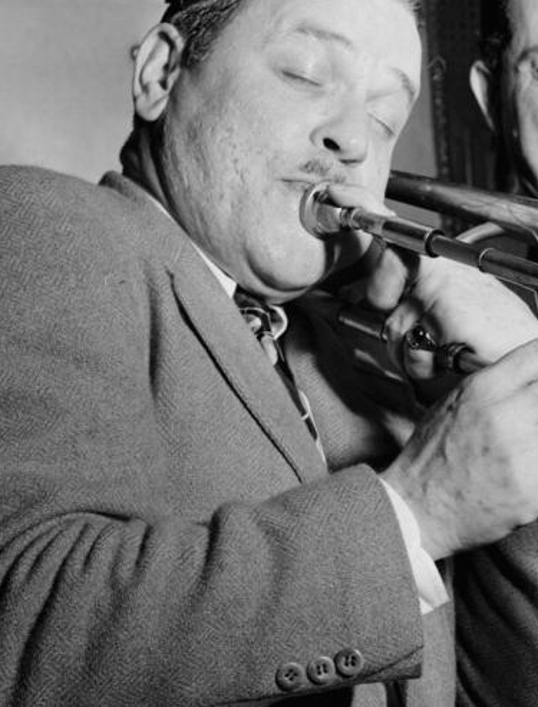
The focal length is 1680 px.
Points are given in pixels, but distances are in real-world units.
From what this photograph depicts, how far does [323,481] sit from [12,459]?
217 mm

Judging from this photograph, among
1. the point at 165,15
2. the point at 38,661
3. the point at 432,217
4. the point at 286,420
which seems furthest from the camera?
the point at 432,217

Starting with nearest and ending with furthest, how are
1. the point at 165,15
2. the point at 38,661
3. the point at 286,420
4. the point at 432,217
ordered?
the point at 38,661 < the point at 286,420 < the point at 165,15 < the point at 432,217

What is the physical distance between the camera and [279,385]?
1.36m

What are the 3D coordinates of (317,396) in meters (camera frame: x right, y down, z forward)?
(0.04, 0.04, 1.53)

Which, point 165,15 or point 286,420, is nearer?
point 286,420

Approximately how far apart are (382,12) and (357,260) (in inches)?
9.0

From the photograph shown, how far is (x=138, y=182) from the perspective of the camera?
150 cm

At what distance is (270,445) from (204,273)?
6.1 inches

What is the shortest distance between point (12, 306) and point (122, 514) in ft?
0.55

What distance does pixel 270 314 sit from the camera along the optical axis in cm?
153

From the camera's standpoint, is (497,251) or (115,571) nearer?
(115,571)

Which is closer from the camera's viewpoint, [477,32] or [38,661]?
[38,661]

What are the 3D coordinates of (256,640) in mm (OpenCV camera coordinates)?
(-9, 192, 1126)

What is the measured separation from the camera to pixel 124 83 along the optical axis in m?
2.14

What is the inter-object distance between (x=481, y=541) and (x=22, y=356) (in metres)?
0.36

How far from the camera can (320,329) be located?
1616 millimetres

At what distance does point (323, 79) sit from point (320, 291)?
0.24 m

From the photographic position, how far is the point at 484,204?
1547 millimetres

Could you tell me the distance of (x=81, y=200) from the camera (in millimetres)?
1298

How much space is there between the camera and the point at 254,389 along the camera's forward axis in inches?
51.7

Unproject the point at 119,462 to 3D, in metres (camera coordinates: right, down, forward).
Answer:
(-0.11, 0.08, 1.20)

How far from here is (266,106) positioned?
4.87 ft
